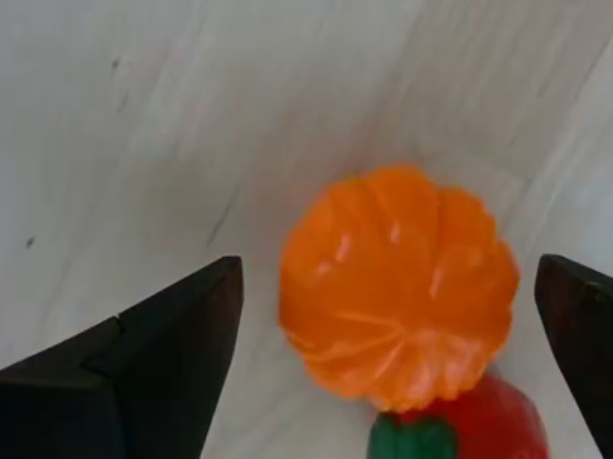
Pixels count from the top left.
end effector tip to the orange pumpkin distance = 2.2 cm.
